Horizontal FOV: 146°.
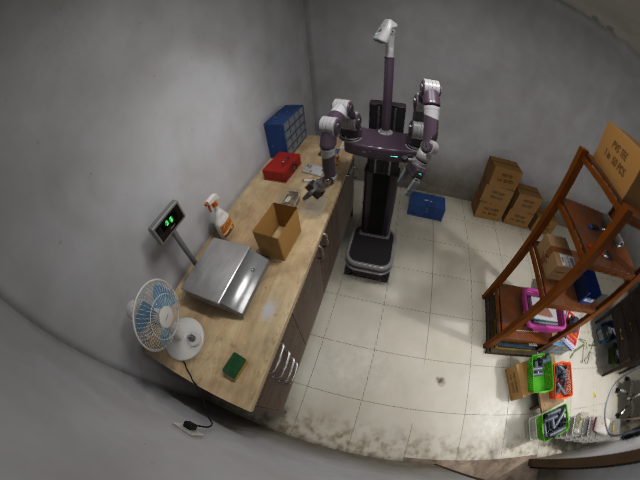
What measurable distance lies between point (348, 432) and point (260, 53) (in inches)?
103.76

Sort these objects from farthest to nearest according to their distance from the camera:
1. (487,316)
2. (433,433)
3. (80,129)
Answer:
1. (487,316)
2. (433,433)
3. (80,129)

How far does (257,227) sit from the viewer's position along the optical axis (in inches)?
45.12

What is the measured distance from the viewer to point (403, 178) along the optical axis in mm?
1111

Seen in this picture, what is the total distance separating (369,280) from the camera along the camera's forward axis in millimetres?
2132

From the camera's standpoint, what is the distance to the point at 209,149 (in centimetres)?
118.7

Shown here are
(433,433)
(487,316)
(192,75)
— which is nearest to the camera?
(192,75)

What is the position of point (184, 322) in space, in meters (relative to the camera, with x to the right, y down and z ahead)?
(-0.614, 0.374, 0.979)

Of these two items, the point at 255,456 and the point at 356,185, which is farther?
the point at 356,185

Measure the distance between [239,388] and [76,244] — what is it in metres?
0.81

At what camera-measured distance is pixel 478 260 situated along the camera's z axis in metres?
2.15

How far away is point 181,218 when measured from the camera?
963 millimetres

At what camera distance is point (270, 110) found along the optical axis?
1679mm

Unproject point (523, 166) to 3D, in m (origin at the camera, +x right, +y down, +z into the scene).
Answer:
(2.300, -0.831, 2.087)

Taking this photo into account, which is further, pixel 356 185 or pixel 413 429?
pixel 356 185

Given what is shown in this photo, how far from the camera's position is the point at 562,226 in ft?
7.63

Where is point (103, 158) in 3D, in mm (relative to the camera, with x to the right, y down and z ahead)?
(-770, -290, 621)

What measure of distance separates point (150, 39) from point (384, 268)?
80.58 inches

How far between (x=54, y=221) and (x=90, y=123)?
13.62 inches

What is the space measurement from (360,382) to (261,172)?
167.2 centimetres

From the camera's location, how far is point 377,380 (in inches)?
61.94

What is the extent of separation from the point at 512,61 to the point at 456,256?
201.8 centimetres

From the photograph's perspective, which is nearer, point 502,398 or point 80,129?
point 80,129
